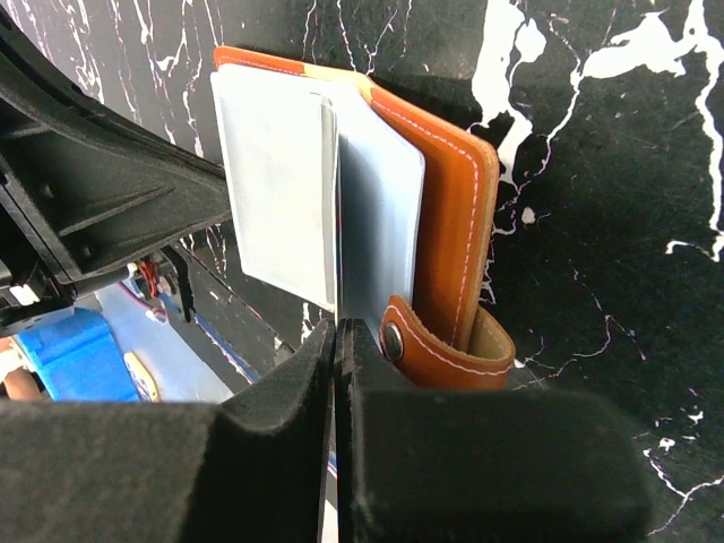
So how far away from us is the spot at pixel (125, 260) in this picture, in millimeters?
197
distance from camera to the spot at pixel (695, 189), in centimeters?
9
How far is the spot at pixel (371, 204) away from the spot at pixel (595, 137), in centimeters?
6
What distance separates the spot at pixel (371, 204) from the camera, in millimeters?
139
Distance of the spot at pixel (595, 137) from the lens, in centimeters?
10
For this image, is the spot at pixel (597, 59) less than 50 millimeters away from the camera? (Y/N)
N
